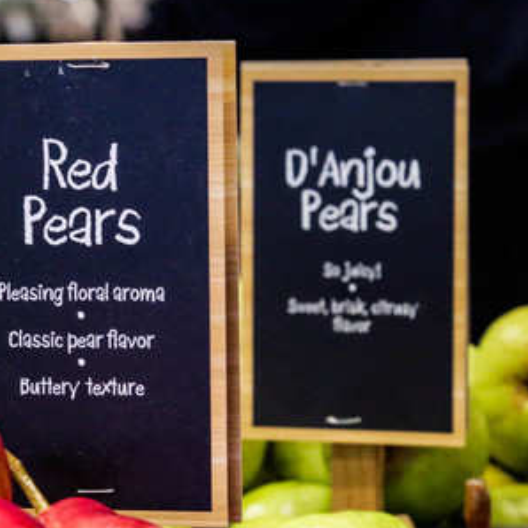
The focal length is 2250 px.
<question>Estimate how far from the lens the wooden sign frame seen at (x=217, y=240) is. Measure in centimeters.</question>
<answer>80 centimeters</answer>
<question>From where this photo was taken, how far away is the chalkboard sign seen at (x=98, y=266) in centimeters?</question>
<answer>81 centimeters</answer>
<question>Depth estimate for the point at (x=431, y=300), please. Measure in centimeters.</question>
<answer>96 centimeters</answer>
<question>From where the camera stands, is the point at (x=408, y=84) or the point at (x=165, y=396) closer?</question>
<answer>The point at (x=165, y=396)</answer>
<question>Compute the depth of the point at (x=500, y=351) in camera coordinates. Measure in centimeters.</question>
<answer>109 centimeters</answer>
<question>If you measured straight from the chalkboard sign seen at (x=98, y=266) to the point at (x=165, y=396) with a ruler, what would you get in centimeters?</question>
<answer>5 centimeters</answer>
